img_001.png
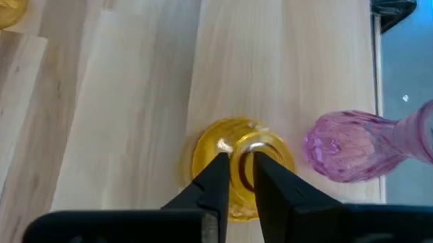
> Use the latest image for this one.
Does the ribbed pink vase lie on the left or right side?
Right.
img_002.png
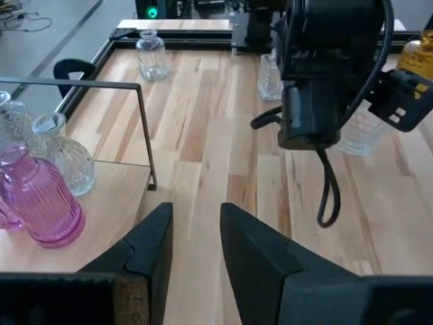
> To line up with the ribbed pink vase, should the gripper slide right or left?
Left.
